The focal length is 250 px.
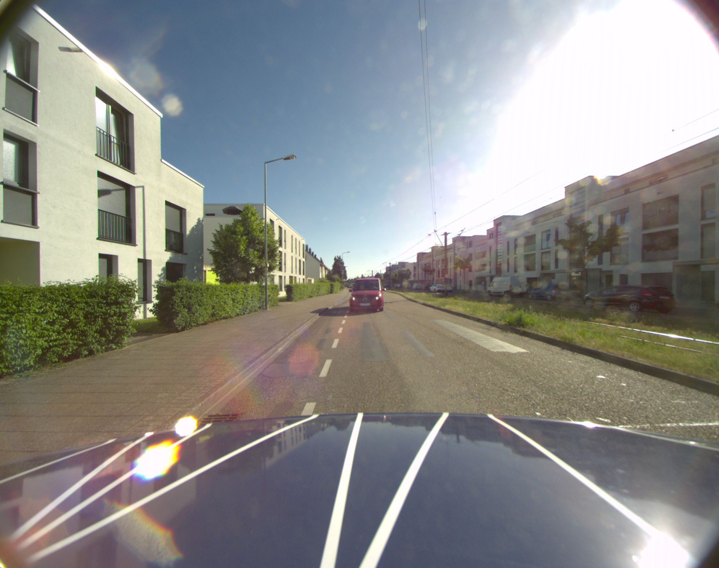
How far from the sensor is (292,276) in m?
35.1

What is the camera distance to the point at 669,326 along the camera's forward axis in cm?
908

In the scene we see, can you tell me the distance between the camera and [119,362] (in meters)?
5.09

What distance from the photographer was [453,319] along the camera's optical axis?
1069 centimetres

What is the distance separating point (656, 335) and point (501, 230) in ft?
136

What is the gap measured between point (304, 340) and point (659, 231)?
30557 millimetres

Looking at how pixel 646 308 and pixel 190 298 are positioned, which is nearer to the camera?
pixel 190 298

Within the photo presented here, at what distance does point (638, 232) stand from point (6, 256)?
126 ft

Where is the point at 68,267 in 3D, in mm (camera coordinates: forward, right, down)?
(7743, -8974, -600)

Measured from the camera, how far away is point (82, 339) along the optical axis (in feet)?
15.8

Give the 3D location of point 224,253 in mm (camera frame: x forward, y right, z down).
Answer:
(13905, -7506, -1811)

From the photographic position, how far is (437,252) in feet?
252

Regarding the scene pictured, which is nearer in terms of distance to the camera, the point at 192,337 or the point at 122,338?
the point at 122,338

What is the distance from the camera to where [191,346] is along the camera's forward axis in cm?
642

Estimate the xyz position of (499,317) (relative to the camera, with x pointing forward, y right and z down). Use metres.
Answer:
(9.74, 5.36, 1.17)

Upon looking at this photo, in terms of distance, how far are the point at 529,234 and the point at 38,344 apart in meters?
45.2

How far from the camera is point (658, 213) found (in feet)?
73.2

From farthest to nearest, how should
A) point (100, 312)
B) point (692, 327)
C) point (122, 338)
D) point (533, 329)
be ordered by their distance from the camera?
point (692, 327) > point (533, 329) > point (122, 338) > point (100, 312)

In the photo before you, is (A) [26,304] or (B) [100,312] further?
(B) [100,312]

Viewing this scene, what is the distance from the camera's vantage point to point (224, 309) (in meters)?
10.2

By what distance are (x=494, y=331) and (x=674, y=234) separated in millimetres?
26338

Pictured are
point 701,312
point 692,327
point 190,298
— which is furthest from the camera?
point 701,312

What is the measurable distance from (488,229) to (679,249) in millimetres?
32164
